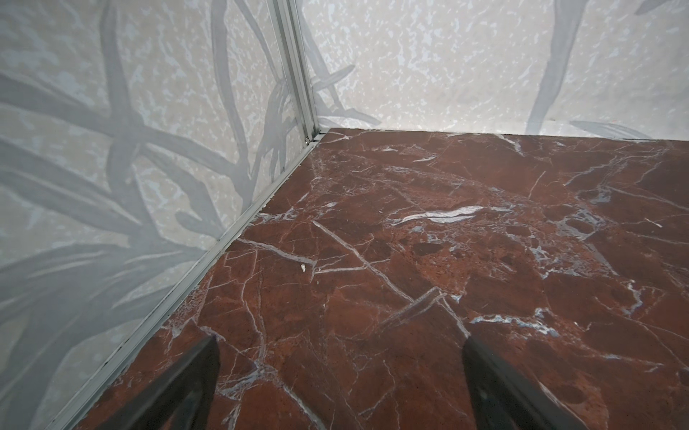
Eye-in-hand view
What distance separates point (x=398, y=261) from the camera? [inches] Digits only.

9.1

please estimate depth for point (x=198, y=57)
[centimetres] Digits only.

29.8

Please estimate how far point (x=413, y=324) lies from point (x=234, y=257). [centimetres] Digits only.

19.2

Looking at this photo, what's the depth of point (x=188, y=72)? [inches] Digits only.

11.4

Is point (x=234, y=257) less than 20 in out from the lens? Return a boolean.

true

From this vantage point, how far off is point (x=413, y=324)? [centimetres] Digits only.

18.6

